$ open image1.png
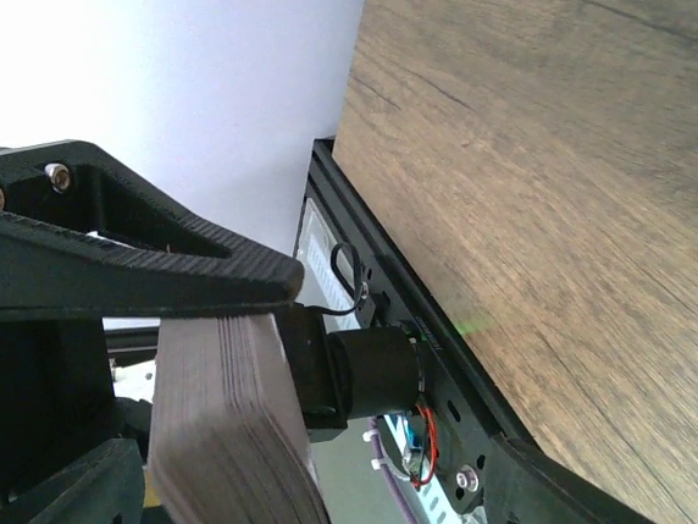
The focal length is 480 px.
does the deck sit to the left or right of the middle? left
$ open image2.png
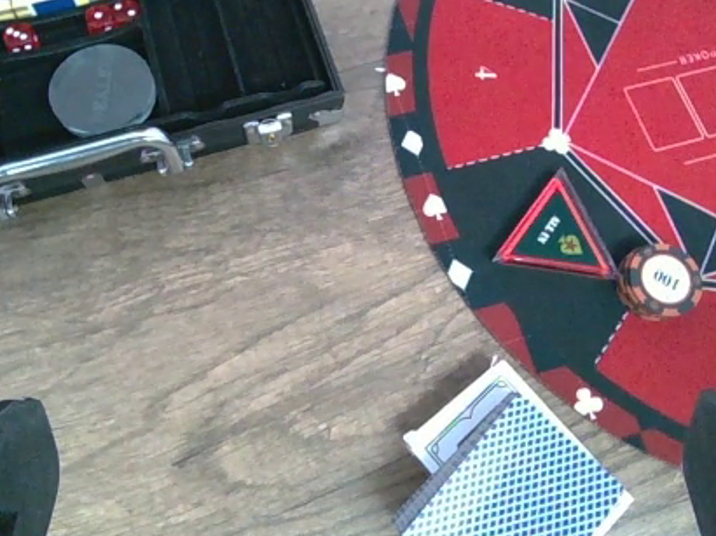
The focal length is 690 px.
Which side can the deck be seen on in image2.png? right
